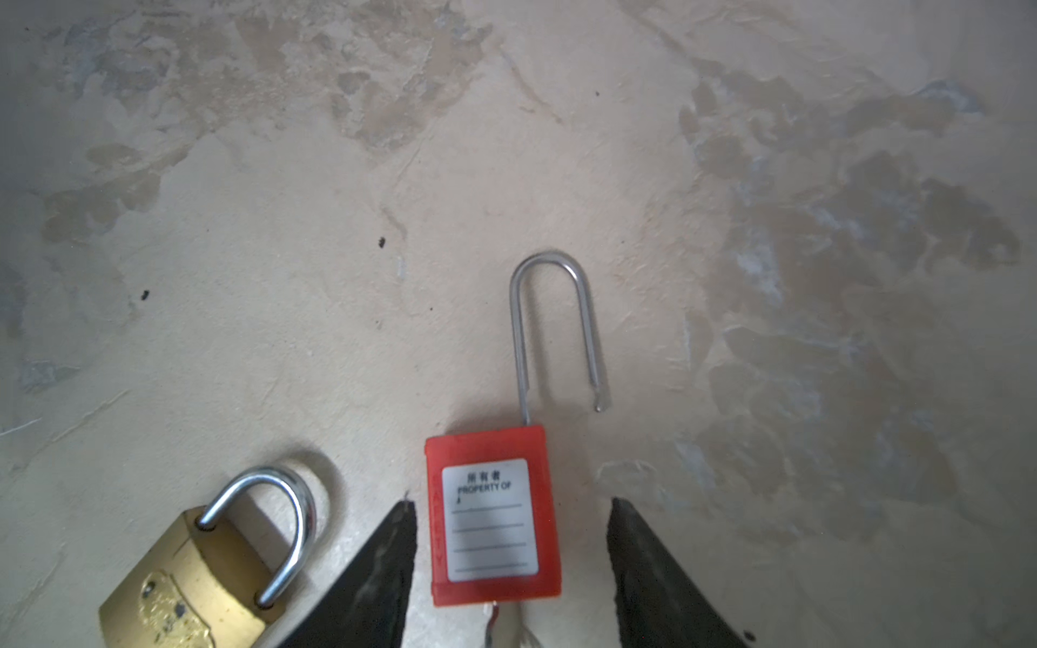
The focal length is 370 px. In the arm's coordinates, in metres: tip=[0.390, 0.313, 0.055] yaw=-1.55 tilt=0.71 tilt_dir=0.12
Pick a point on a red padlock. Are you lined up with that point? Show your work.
Red padlock: pixel (493, 516)
Where the gripper would land if lowered vertically: (513, 511)
Error right in the image ≈ -0.006 m
Error up in the image ≈ -0.001 m
Image right, in the arm's axes = (cos(yaw), sin(yaw)) = (cos(-1.55), sin(-1.55)) = (0.021, -1.000)
Image up, in the arm's axes = (-sin(yaw), cos(yaw)) = (1.000, 0.021)
Move = error right × image right + error up × image up = -0.006 × (0.021, -1.000) + (-0.001) × (1.000, 0.021) = (-0.001, 0.006) m
Target = tip + move = (0.390, 0.313) + (-0.001, 0.006) = (0.389, 0.319) m
Distance to move = √((-0.001)² + 0.006²) = 0.006 m
Lined up (within 0.02 m)? 0.006 < 0.02, so yes
